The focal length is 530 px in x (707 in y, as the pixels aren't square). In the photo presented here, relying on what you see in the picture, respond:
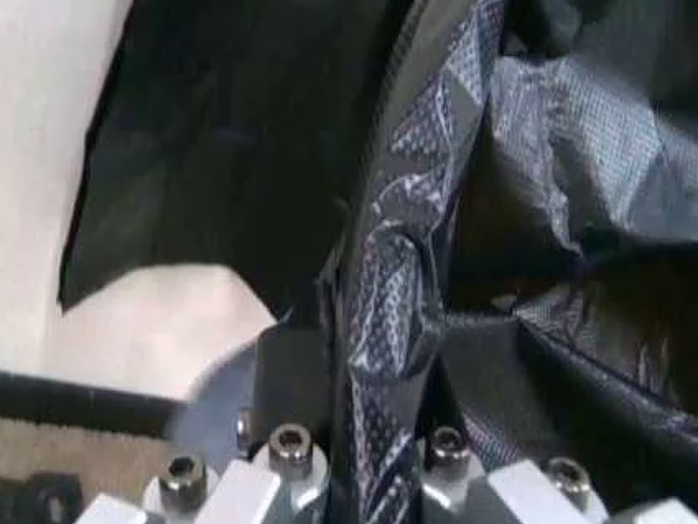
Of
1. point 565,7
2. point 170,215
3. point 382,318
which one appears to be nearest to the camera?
point 382,318

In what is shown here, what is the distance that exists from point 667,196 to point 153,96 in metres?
0.264

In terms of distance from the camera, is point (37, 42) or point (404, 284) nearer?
point (404, 284)

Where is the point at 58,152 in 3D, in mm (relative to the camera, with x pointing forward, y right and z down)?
(371, -211, -60)

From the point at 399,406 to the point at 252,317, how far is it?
44.0 cm

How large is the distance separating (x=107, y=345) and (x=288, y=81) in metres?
0.262

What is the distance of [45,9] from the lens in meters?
0.318

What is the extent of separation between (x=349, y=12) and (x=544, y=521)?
33.1 cm

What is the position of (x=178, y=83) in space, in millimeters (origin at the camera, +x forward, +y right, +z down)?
(323, -105, -82)

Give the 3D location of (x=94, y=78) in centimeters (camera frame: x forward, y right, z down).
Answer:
(35.4, -17.4, -9.4)

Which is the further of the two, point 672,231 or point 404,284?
point 672,231

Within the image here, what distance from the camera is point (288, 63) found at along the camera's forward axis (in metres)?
0.371

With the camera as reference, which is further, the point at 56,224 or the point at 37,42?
the point at 56,224

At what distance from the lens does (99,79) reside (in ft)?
1.171

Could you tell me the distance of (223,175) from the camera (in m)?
0.402

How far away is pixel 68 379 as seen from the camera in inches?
19.24

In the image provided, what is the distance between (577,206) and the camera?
6.04 inches

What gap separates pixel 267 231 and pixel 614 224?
33.0cm

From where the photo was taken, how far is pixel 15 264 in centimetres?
40.4

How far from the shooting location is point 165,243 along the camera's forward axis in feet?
1.356

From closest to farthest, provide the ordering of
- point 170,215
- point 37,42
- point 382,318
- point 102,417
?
point 382,318
point 37,42
point 170,215
point 102,417

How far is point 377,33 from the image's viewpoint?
1.260ft

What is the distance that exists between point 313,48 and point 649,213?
0.261 m
